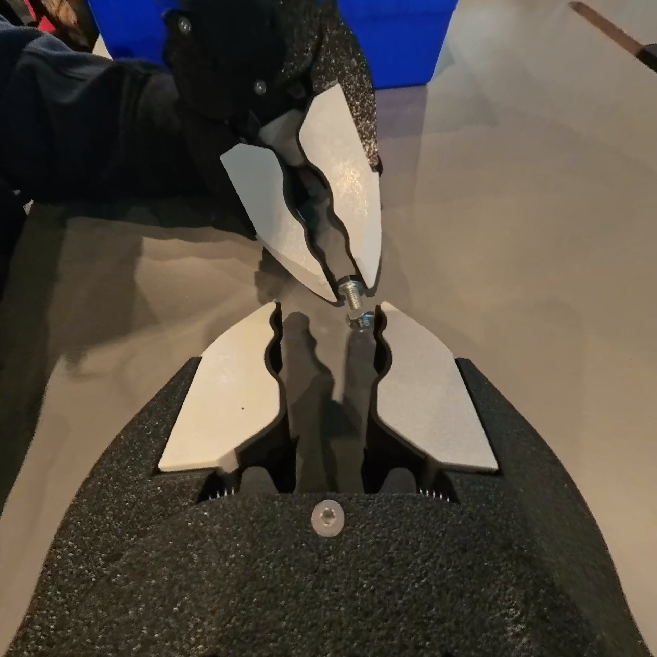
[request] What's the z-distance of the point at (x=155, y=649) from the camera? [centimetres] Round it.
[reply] 4 cm
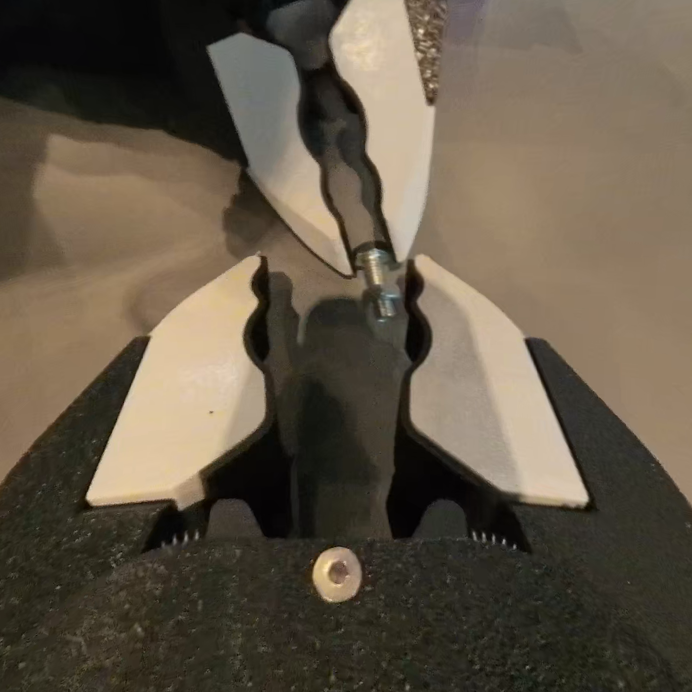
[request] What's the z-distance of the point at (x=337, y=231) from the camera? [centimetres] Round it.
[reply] 14 cm
